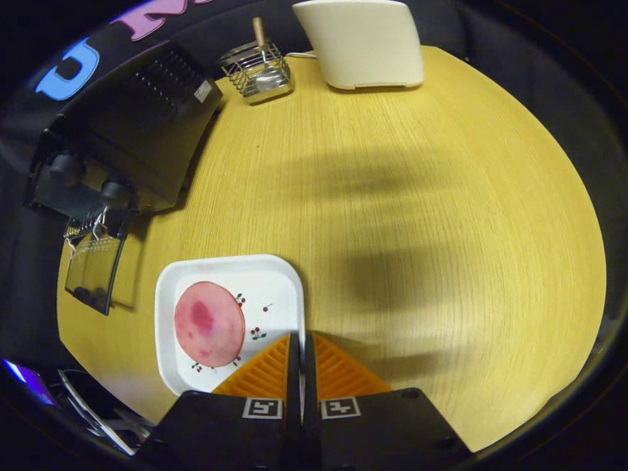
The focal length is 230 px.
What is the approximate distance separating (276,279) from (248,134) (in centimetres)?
20.2

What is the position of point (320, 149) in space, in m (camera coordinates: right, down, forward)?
(0.007, -0.094, 0.205)

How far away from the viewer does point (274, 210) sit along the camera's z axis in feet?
0.640

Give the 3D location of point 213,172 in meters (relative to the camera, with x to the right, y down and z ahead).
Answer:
(-0.114, -0.085, 0.239)

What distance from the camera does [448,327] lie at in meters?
0.127

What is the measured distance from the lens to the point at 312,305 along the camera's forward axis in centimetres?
15.8

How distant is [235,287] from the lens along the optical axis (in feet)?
0.581

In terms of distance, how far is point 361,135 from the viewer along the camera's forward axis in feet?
0.654

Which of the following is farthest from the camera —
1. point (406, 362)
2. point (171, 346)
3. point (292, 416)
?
point (171, 346)

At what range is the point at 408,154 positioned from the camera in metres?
0.180

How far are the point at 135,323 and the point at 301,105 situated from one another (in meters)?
0.374

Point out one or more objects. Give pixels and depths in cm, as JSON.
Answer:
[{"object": "plate", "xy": [271, 280], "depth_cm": 17.2}, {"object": "pink food", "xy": [209, 323], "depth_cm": 16.8}, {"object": "toaster oven", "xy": [130, 136], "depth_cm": 14.7}]

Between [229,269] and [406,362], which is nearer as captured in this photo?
[406,362]

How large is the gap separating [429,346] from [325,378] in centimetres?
8.3

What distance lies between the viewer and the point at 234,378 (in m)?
0.085

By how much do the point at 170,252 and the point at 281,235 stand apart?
13.6 cm

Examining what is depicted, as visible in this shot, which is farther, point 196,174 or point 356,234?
point 196,174

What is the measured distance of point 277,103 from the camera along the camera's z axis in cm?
25.8
